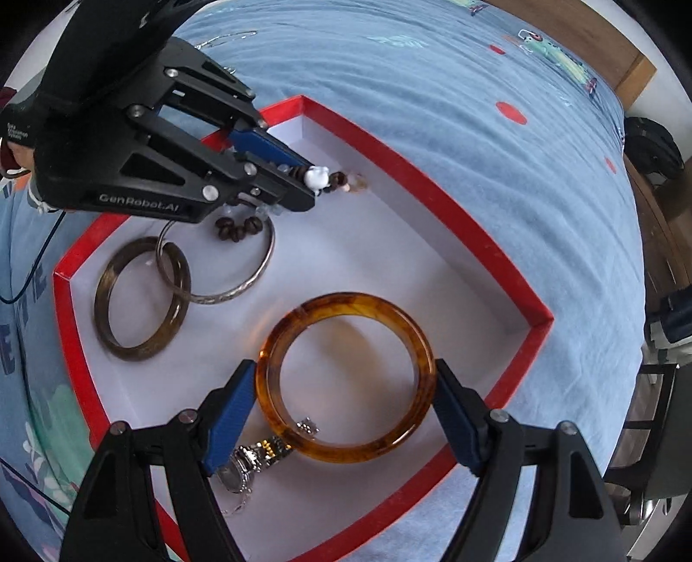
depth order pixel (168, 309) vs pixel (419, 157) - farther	Pixel (419, 157).
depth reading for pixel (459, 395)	0.082 m.
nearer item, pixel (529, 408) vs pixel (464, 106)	Pixel (529, 408).
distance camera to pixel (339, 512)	0.093 m.
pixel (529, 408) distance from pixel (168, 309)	0.210 m.
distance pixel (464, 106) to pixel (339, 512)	0.334 m.
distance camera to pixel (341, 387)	0.118 m.
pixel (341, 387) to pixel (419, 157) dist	0.155 m.
